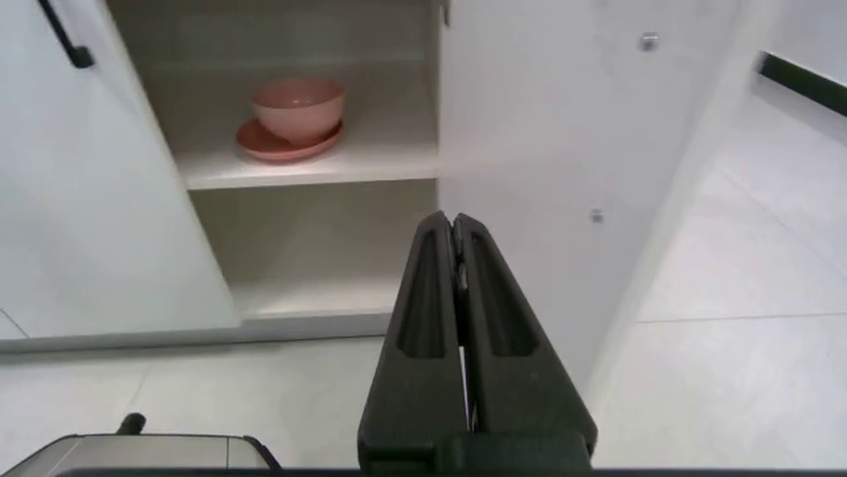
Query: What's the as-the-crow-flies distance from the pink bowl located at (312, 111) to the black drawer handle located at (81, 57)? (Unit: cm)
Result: 26.5 centimeters
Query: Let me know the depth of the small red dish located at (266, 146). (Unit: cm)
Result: 64.9 centimeters
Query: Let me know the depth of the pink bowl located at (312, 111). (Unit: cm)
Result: 62.3 centimeters
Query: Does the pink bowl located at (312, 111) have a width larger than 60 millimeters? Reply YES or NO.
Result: YES
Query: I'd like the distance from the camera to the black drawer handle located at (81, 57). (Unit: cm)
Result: 46.6 centimeters
